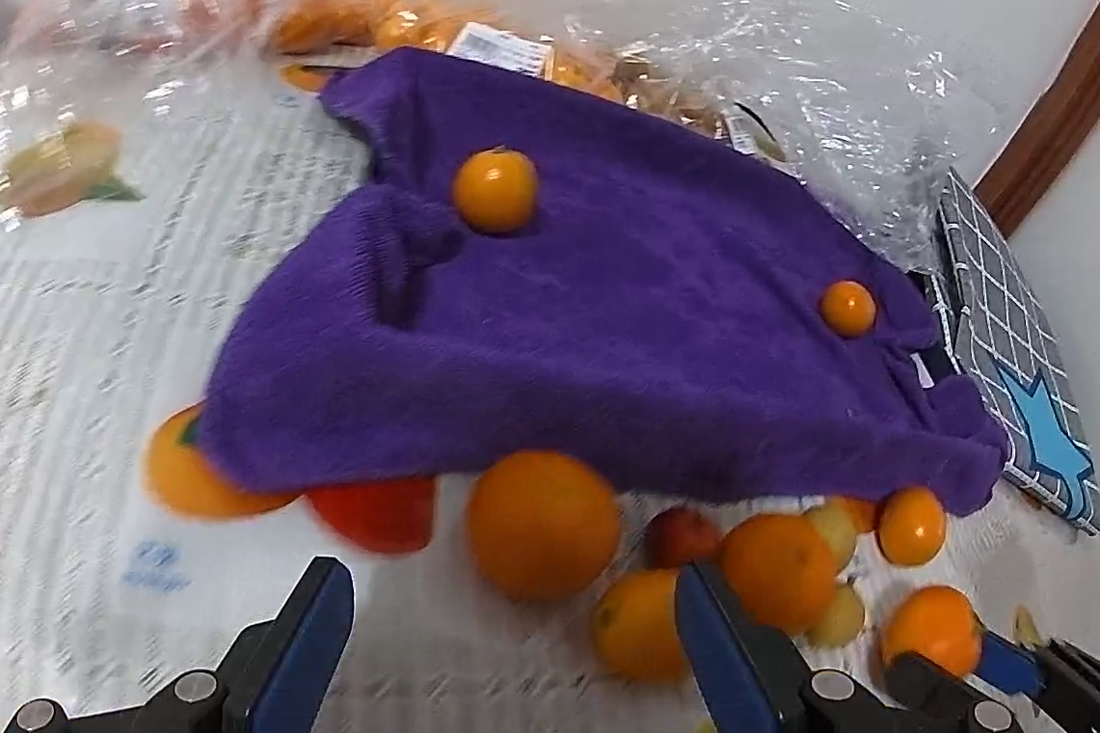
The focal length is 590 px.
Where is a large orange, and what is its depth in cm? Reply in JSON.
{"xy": [544, 522], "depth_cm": 14.3}
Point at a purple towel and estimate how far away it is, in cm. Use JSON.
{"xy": [651, 335], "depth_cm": 23.6}
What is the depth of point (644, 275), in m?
0.26
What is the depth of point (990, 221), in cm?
43.4
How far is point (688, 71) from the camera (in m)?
0.35
